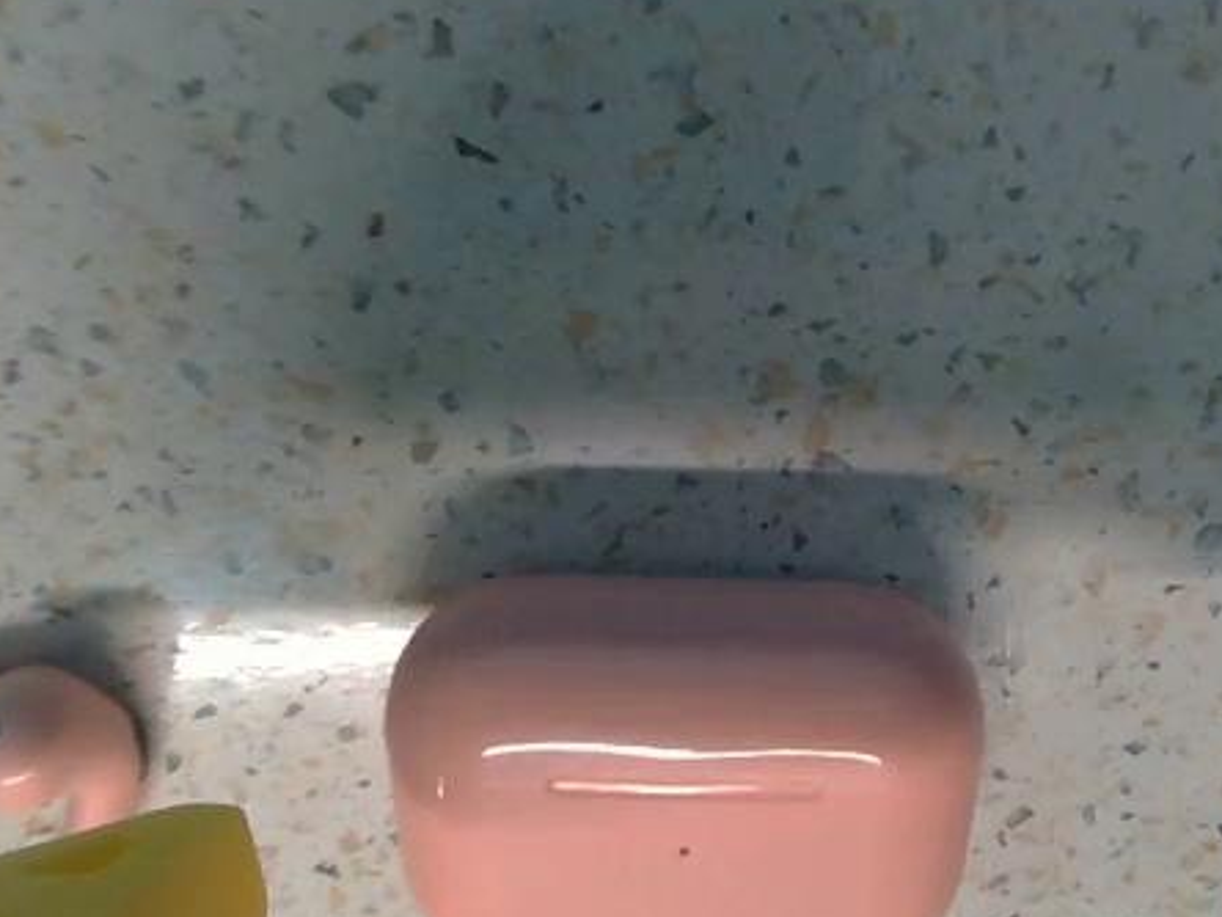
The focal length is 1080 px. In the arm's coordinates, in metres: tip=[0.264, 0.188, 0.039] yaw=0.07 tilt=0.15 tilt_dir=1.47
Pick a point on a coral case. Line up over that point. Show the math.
Coral case: at (683, 772)
Going straight down, the gripper lands at: (740, 787)
Offset right in the image ≈ -0.005 m
Offset up in the image ≈ 0.002 m
Image right, in the arm's axes = (cos(yaw), sin(yaw)) = (cos(0.07), sin(0.07)) = (0.998, 0.070)
Image up, in the arm's axes = (-sin(yaw), cos(yaw)) = (-0.070, 0.998)
Move = offset right × image right + offset up × image up = -0.005 × (0.998, 0.070) + 0.002 × (-0.070, 0.998) = (-0.005, 0.002) m
Goal = tip + move = (0.264, 0.188) + (-0.005, 0.002) = (0.259, 0.190) m
Length of the move = √((-0.005)² + 0.002²) = 0.005 m
Lined up already (within 0.02 m)? 0.005 < 0.02, so yes
